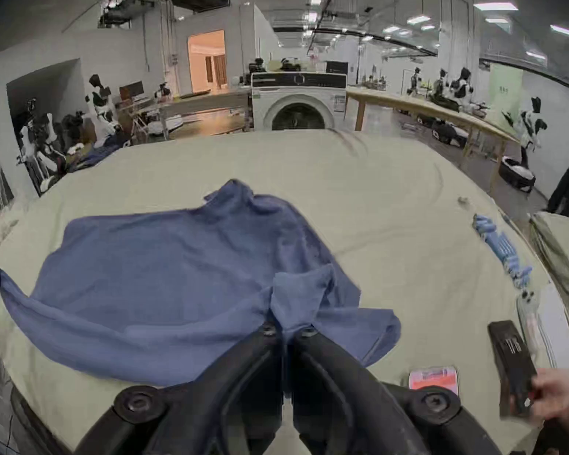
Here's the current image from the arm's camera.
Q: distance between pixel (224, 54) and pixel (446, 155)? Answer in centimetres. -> ~598.5cm
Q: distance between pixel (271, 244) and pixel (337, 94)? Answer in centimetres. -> ~118.3cm
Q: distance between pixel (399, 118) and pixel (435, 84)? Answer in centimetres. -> ~133.3cm
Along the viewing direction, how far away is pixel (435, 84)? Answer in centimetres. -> 329.2cm or so.
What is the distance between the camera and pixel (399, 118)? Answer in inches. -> It's 164.3in away.
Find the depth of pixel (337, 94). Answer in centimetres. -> Maybe 108.5cm.
